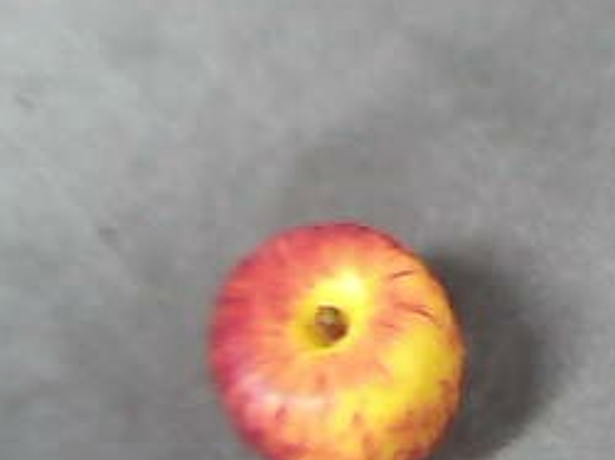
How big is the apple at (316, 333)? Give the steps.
Real size ~ 7.1 cm
Opposite edges: (243, 260), (431, 448)
Size in the image = sqrt((431 - 243)**2 + (448 - 260)**2) = 266 px
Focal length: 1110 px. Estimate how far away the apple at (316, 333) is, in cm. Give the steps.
Distance from the camera = focal length * real size / size in the image = 1110 * 7.1 / 266 = 29.6 cm
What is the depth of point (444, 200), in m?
0.357
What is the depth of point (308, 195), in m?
0.371
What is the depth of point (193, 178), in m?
0.384
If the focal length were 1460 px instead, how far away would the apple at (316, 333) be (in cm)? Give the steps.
Distance from the camera = focal length * real size / size in the image = 1460 * 7.1 / 266 = 39.0 cm
